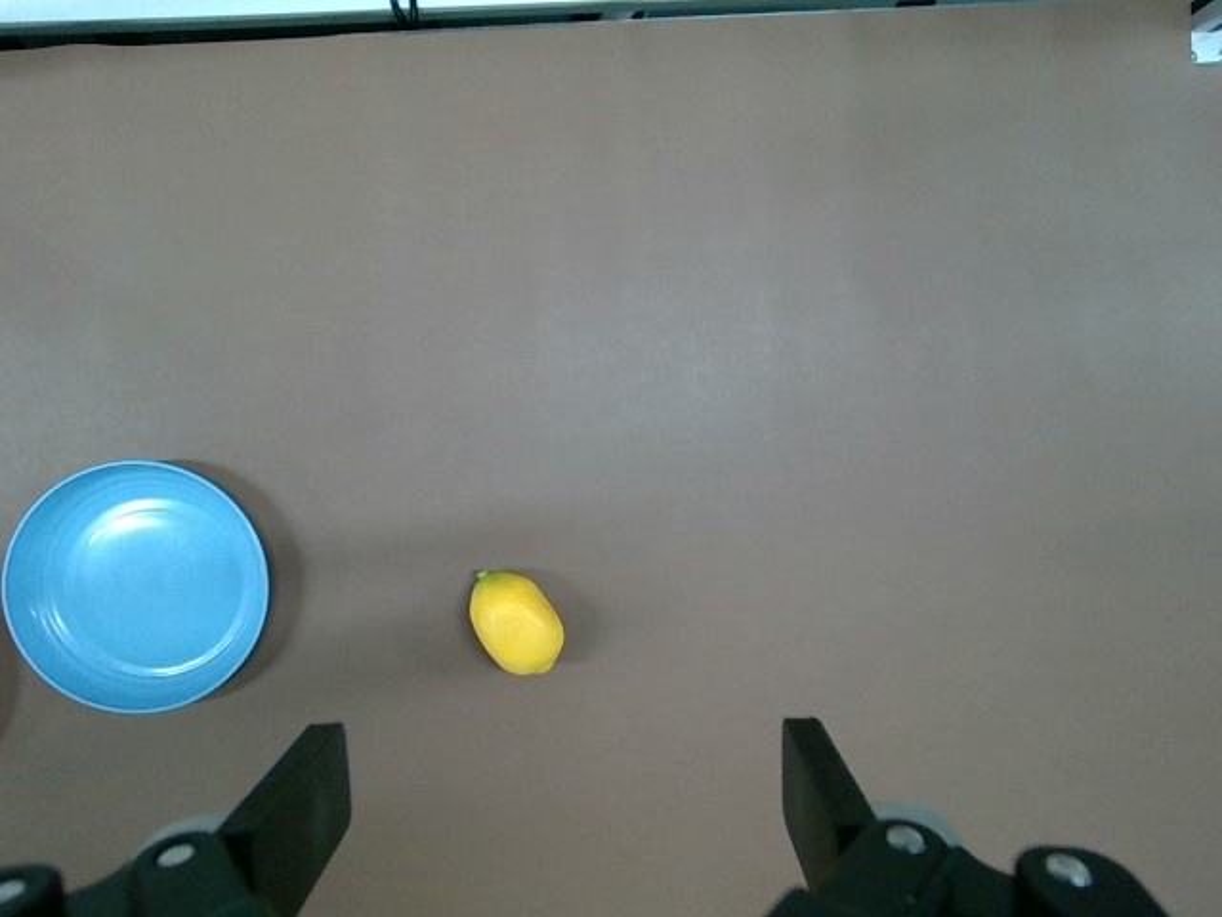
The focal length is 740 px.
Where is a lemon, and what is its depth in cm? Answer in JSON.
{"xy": [518, 623], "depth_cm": 55.6}
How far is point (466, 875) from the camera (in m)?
0.623
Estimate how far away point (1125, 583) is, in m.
0.651
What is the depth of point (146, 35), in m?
0.585
